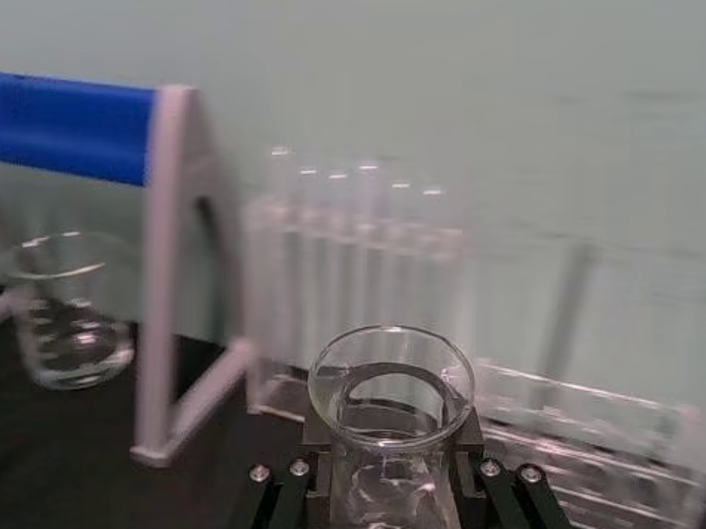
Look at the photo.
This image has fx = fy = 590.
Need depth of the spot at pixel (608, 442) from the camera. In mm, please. around 463 mm
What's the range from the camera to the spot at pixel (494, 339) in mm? around 480 mm
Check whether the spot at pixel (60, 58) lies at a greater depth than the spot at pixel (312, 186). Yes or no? yes
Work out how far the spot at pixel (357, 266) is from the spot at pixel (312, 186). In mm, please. around 99 mm
